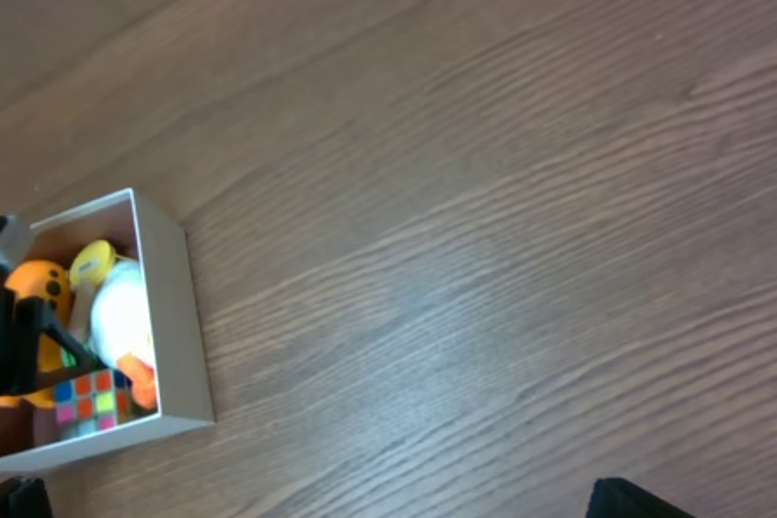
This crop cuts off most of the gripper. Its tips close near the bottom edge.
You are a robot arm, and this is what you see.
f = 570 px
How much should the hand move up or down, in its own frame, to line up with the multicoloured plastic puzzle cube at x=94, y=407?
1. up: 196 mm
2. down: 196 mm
2.
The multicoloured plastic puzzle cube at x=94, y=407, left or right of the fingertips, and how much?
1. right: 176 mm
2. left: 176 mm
2.
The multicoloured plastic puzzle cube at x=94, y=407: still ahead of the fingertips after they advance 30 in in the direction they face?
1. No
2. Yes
1.
